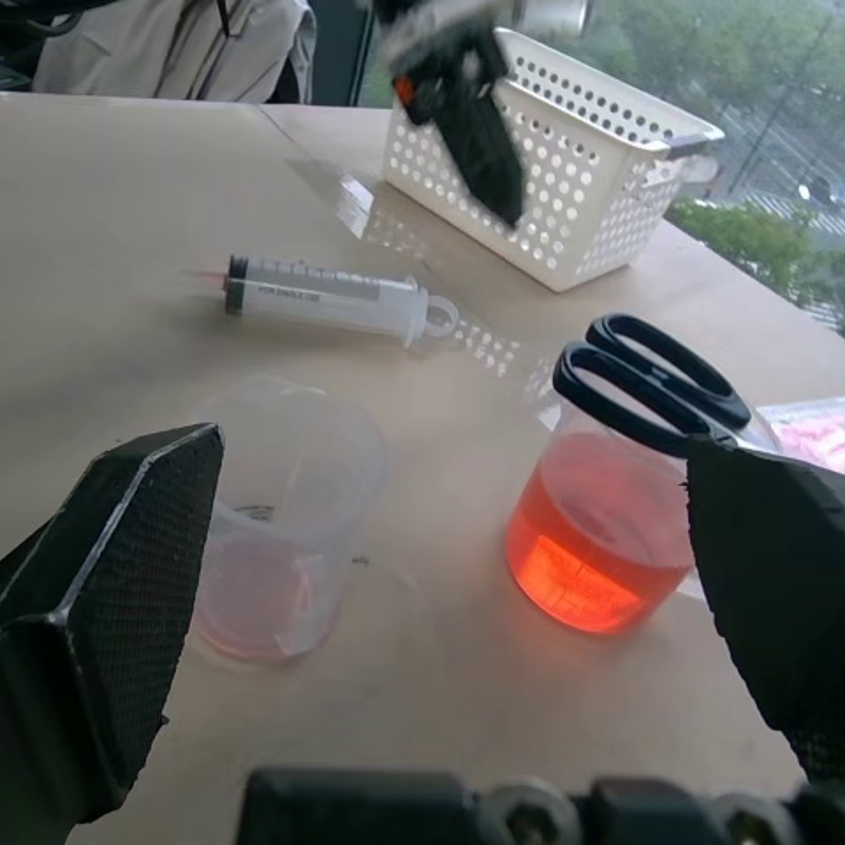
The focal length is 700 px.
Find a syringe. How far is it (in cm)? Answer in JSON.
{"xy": [261, 286], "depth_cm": 40.4}
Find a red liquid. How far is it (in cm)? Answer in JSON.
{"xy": [597, 537], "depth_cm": 28.3}
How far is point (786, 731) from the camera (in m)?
0.07
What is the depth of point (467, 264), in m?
0.56
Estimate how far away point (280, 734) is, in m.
0.25
